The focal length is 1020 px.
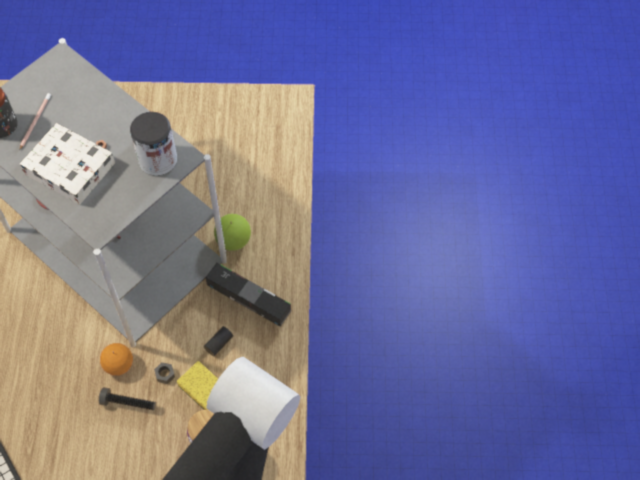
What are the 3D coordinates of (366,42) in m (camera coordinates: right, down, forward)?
(0.156, -0.664, 3.429)

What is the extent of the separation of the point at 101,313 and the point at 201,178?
41.0cm

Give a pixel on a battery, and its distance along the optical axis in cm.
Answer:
(218,341), 219.1 cm

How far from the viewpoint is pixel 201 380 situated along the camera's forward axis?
215.4cm

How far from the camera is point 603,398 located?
2814mm

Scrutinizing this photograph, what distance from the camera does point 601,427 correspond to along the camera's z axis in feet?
9.099

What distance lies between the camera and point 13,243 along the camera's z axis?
2.343 m

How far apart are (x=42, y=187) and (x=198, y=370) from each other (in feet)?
1.711

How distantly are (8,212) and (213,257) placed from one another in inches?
19.72

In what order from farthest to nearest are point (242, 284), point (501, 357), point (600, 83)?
point (600, 83) → point (501, 357) → point (242, 284)

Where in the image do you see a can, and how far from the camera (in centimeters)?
(153, 143), 183.9 centimeters

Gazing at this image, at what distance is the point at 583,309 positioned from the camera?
2.947 m

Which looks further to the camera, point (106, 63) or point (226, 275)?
point (106, 63)

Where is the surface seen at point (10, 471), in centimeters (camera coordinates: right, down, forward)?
(-62.8, 47.0, 206.8)

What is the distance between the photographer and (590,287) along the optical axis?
298.2cm

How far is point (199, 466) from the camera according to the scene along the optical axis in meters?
1.520

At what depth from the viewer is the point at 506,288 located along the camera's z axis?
2979 millimetres

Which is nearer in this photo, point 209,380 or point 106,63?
point 209,380

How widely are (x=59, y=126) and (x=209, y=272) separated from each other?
0.499 metres
